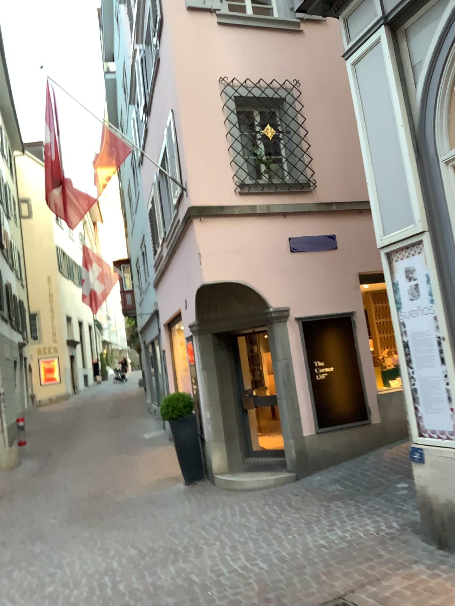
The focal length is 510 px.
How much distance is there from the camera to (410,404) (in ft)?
13.3

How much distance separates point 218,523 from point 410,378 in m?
2.40

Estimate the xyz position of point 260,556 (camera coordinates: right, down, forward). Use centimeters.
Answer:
(27, 207, 404)

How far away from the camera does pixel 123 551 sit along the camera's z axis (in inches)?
182

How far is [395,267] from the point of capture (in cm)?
409

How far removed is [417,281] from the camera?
3916mm

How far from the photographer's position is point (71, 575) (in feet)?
14.2

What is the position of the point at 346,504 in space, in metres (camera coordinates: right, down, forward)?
(1.16, 2.02, 4.94)

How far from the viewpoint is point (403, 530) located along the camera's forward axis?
414cm

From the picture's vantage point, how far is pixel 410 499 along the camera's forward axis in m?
4.75

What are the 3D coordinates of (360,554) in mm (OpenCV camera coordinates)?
(1008, 1942, 3832)

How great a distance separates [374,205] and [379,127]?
24.7 inches

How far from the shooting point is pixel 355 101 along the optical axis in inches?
173

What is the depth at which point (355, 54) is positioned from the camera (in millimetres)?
4340
